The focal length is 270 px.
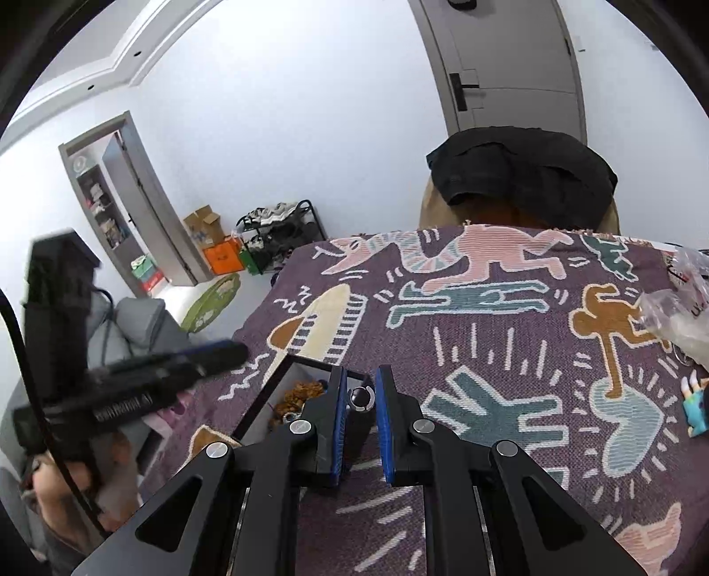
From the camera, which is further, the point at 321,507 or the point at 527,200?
the point at 527,200

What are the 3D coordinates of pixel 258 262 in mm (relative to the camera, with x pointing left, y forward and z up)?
(856, 2205, 360)

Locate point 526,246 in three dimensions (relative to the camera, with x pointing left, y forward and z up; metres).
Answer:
(-0.283, 0.392, 0.099)

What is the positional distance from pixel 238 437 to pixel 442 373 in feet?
0.747

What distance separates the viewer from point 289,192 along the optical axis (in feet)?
6.113

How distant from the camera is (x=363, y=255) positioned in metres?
0.514

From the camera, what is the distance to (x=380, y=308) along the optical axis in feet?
1.303

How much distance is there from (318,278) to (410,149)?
1.340 meters

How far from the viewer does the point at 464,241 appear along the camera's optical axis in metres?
0.435

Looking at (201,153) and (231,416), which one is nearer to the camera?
(231,416)

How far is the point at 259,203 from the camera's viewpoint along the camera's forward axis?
199.6 centimetres

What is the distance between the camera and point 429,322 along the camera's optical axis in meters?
0.348

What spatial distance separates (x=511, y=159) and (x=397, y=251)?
371 mm

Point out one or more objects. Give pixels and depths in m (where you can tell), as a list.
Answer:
- small silver ring [360, 395]
- box [266, 408]: 0.266 m
- small blue figurine [696, 408]

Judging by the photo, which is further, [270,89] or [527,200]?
[270,89]

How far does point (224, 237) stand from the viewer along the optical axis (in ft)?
7.723

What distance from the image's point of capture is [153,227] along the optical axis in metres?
2.210

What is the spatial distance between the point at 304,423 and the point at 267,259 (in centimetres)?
227.3
